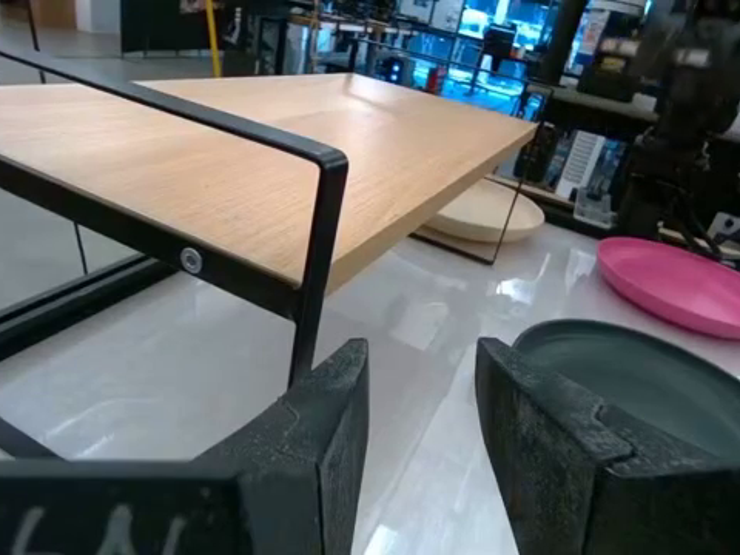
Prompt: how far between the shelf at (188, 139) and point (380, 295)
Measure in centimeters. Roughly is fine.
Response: 24

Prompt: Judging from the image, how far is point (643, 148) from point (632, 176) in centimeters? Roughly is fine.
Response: 4

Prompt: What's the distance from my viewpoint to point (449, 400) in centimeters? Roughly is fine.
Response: 33

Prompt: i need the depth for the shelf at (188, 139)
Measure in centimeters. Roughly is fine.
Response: 21

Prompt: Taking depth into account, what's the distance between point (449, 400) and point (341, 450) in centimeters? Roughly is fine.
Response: 27

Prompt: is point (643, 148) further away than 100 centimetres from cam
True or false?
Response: False

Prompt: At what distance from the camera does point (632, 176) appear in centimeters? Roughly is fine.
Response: 63

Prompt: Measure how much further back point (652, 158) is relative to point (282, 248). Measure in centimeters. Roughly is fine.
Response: 46

